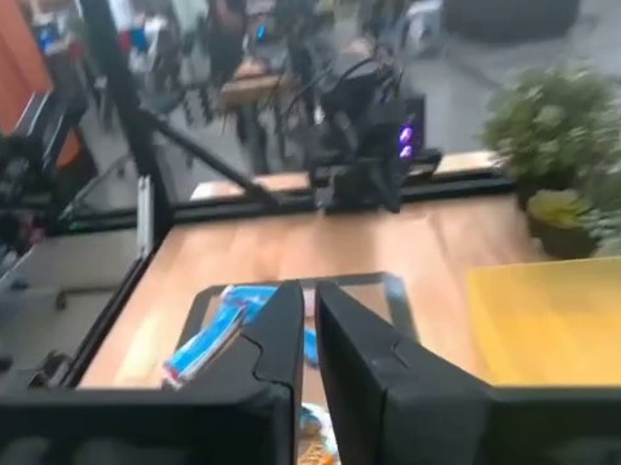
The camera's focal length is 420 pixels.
In this picture, how far from the camera is the spot at pixel (3, 91)? A rough figure will do.
=> 215 centimeters
Looking at this photo, would you say the spot at pixel (14, 340) is nearer to the camera than the spot at pixel (201, 314)? Reply YES or NO.
=> NO
What depth would a depth sensor at the camera report for the spot at pixel (57, 230)? A rough figure will do.
=> 82 centimeters
Order the spot at pixel (16, 52) and the spot at pixel (272, 364) by distance to the camera: which is closest?
=> the spot at pixel (272, 364)
Find the distance between the spot at pixel (356, 358) and the camera. A rough figure will do.
=> 8 centimeters
distance the spot at pixel (57, 230) and the spot at pixel (272, 364)
A rough figure will do.
=> 92 centimeters
